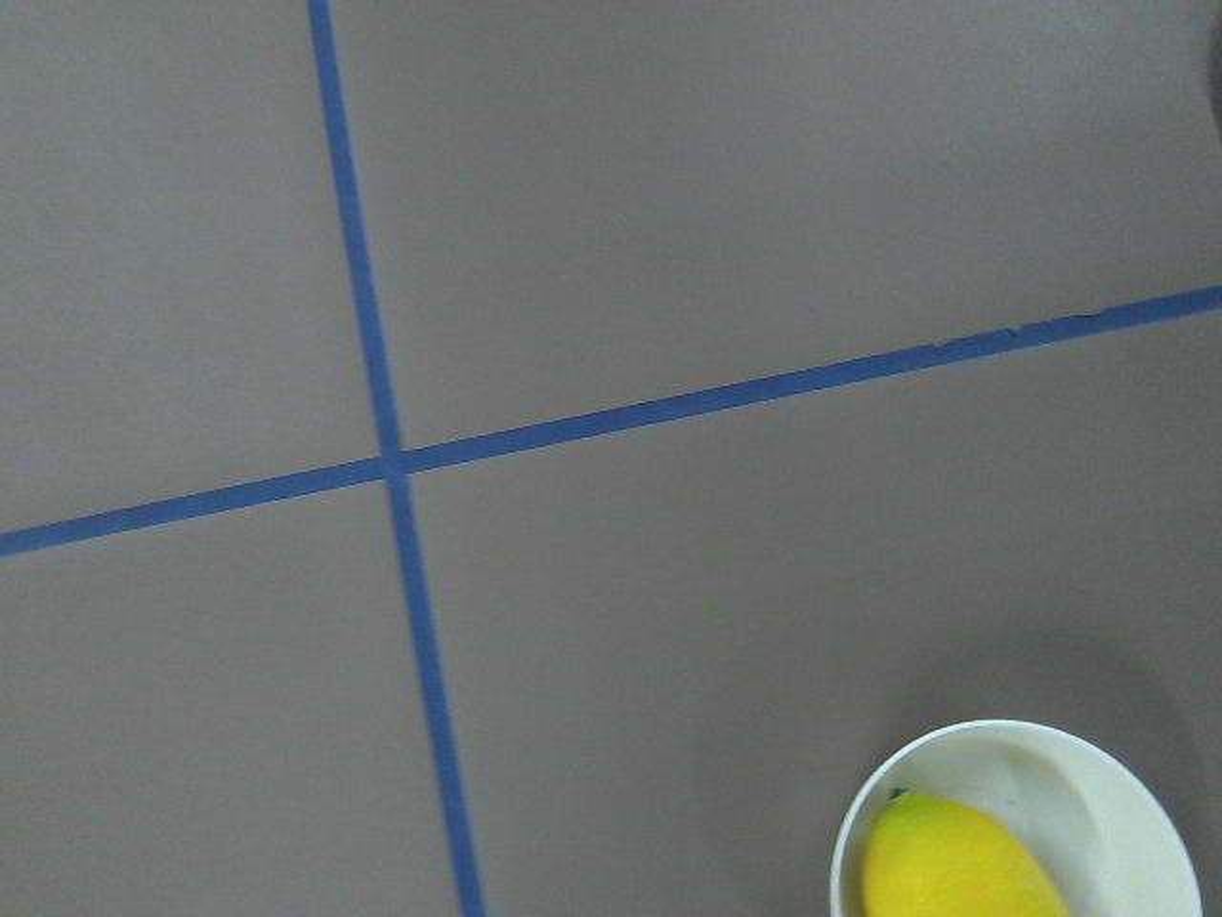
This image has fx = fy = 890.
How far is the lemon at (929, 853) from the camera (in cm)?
30.0
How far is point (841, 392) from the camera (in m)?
0.37
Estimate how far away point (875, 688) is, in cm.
34.9
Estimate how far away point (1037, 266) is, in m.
0.37
